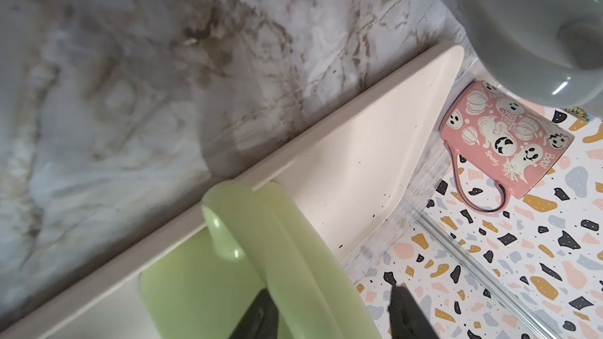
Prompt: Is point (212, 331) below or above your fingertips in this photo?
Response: Below.

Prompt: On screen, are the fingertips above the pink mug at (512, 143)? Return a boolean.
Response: False.

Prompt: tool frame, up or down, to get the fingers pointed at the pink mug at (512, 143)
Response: Down.

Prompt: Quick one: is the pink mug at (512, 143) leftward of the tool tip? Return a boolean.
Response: false

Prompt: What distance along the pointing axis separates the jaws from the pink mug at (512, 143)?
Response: Approximately 21.7 centimeters.

